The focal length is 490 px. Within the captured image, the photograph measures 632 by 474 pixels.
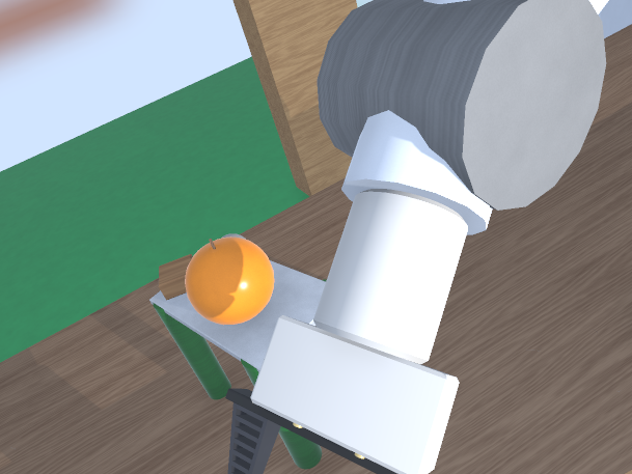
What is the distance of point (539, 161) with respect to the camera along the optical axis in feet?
0.849

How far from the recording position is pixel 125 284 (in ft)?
6.480

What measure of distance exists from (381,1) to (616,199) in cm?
53.4

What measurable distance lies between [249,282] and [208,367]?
19.5 centimetres

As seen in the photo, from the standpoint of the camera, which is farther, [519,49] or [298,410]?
[298,410]

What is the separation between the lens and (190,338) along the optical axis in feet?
1.718

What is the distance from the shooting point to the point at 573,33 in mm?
238

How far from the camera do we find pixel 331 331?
0.797 feet

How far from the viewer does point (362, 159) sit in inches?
10.13

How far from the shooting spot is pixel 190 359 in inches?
21.24

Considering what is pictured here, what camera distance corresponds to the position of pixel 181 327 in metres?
0.512

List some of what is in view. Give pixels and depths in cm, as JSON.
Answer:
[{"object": "block", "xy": [173, 277], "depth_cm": 49.5}]

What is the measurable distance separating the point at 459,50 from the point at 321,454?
0.404 m

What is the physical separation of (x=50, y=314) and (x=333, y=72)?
2.033 m

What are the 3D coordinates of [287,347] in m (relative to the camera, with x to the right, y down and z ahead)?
(-0.015, 0.058, 0.257)

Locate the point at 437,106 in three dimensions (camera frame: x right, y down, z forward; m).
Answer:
(0.054, -0.059, 0.227)
